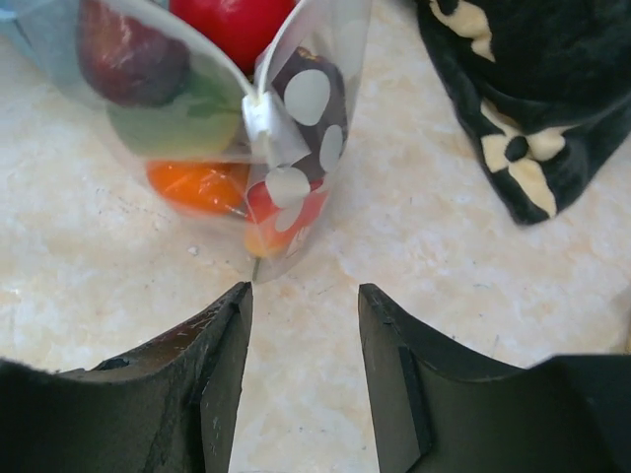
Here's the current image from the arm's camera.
How far off are the gripper fingertips from the food seen at (134, 66)? [cm] A rough figure will do. 12cm
